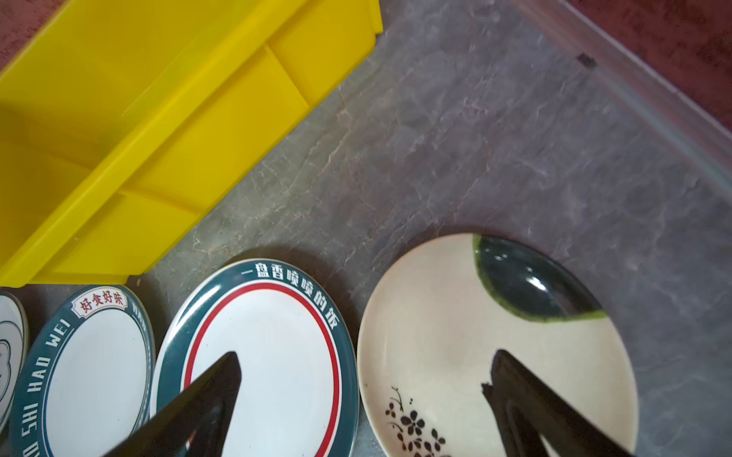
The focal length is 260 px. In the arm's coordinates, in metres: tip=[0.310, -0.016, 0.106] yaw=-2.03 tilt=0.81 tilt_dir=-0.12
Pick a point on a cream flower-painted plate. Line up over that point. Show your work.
Cream flower-painted plate: pixel (474, 296)
Spot straight below the gripper: (403, 336)
Gap right in the image ≈ 0.050 m
Gap up in the image ≈ 0.026 m
Image right, in the arm's axes = (cos(yaw), sin(yaw)) = (cos(-2.03), sin(-2.03)) = (-0.443, -0.896)
Image up, in the arm's axes = (-sin(yaw), cos(yaw)) = (0.896, -0.443)
Move = gap right × image right + gap up × image up = 0.050 × (-0.443, -0.896) + 0.026 × (0.896, -0.443) = (0.001, -0.056) m
Target = tip + move = (0.310, -0.016) + (0.001, -0.056) = (0.311, -0.072) m
Distance to move = √(0.001² + (-0.056)²) = 0.056 m
Lined up already (within 0.02 m)? 0.056 ≥ 0.02, so no
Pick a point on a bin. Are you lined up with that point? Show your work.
Bin: pixel (151, 96)
Spot straight below the gripper: (403, 336)
Gap right in the image ≈ -0.311 m
Gap up in the image ≈ 0.263 m
Image right, in the arm's axes = (cos(yaw), sin(yaw)) = (cos(-2.03), sin(-2.03)) = (-0.443, -0.896)
Image up, in the arm's axes = (-sin(yaw), cos(yaw)) = (0.896, -0.443)
Move = gap right × image right + gap up × image up = -0.311 × (-0.443, -0.896) + 0.263 × (0.896, -0.443) = (0.373, 0.162) m
Target = tip + move = (0.310, -0.016) + (0.373, 0.162) = (0.683, 0.146) m
Distance to move = √(0.373² + 0.162²) = 0.407 m
Lined up (within 0.02 m)? 0.407 ≥ 0.02, so no
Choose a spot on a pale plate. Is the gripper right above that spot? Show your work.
Pale plate: pixel (260, 311)
Spot straight below the gripper: (403, 336)
Gap right in the image ≈ -0.118 m
Gap up in the image ≈ 0.015 m
Image right, in the arm's axes = (cos(yaw), sin(yaw)) = (cos(-2.03), sin(-2.03)) = (-0.443, -0.896)
Image up, in the arm's axes = (-sin(yaw), cos(yaw)) = (0.896, -0.443)
Move = gap right × image right + gap up × image up = -0.118 × (-0.443, -0.896) + 0.015 × (0.896, -0.443) = (0.066, 0.099) m
Target = tip + move = (0.310, -0.016) + (0.066, 0.099) = (0.376, 0.083) m
Distance to move = √(0.066² + 0.099²) = 0.119 m
Lined up (within 0.02 m)? 0.119 ≥ 0.02, so no
